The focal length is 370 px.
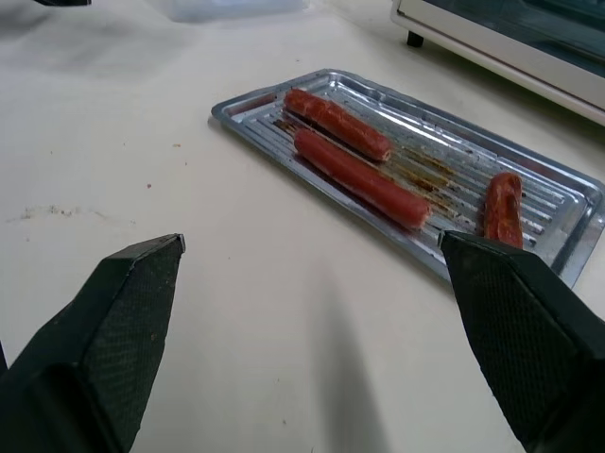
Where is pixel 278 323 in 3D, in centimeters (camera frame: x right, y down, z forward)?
(-0.8, 4.1, 15.6)

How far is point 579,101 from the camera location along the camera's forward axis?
297 mm

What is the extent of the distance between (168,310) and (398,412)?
93 millimetres

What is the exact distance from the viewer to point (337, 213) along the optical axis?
0.213 m

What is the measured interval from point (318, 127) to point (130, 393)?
0.228 m

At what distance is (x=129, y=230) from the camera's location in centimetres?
18.6

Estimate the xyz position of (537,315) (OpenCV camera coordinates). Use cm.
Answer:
(4.2, 1.6, 6.4)

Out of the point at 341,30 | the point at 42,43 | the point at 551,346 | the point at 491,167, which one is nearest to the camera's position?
the point at 551,346

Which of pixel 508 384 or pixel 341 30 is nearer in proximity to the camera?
pixel 508 384

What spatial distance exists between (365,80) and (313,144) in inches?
5.07

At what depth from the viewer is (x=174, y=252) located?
0.317 ft

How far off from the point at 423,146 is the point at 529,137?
0.107 meters

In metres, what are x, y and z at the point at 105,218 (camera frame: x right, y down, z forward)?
(-0.097, -0.003, 0.189)

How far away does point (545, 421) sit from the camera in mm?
62

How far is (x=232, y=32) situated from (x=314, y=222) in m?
0.293

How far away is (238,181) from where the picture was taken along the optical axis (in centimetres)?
22.8

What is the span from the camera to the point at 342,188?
0.221 metres

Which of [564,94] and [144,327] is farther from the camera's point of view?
[564,94]

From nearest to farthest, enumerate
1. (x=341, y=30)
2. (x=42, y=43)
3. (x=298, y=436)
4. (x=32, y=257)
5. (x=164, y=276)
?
(x=164, y=276)
(x=298, y=436)
(x=32, y=257)
(x=42, y=43)
(x=341, y=30)

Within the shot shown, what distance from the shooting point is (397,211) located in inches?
7.73

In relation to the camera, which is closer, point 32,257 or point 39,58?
point 32,257

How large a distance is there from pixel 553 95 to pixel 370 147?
0.190 metres

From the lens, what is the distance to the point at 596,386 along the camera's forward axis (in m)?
0.054
